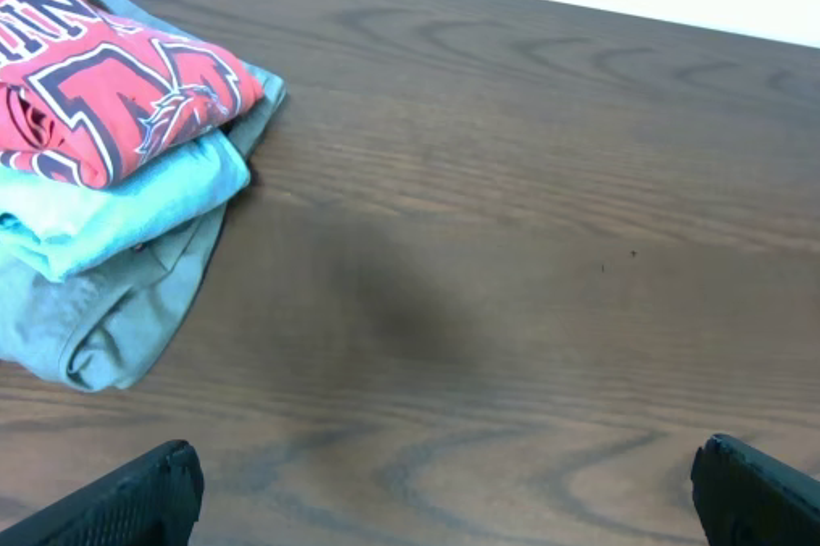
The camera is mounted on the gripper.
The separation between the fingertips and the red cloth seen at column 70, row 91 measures 11 in.
